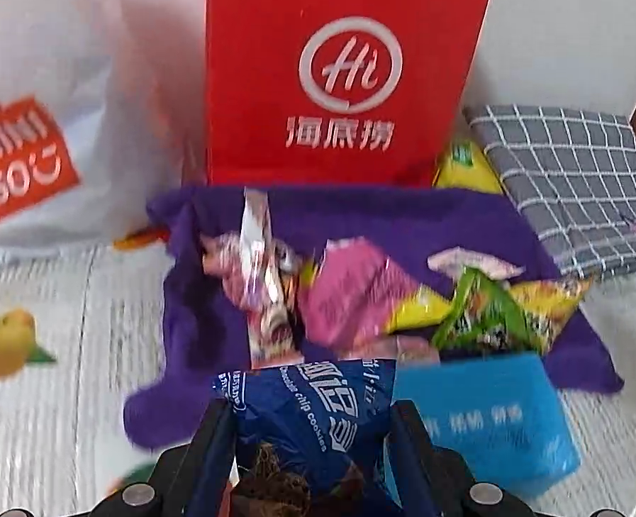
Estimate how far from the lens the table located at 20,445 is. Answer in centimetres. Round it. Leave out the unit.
22
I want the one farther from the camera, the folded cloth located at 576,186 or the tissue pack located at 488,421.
folded cloth
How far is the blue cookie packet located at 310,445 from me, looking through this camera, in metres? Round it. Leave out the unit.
0.10
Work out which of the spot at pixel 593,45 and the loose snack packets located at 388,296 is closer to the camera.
loose snack packets located at 388,296
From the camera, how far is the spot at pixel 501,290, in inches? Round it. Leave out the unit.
12
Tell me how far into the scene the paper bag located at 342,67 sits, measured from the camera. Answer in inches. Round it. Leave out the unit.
13
